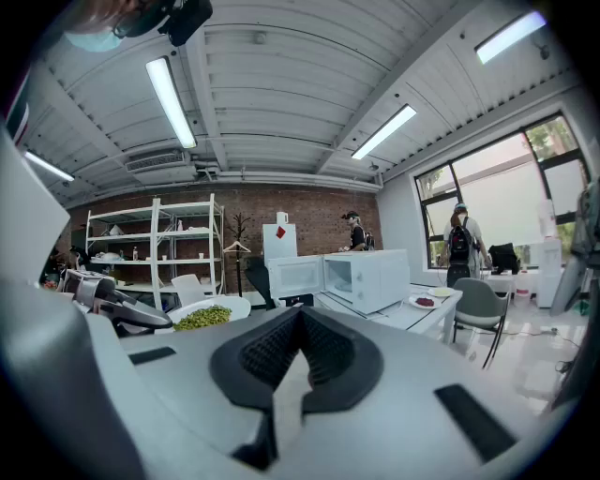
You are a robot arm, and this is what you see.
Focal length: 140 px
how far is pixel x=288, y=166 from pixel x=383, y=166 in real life around 219 centimeters
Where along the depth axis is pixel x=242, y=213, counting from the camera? around 258 centimeters
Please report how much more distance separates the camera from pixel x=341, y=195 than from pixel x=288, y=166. around 46 centimeters
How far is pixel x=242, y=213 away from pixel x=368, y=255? around 257 centimeters
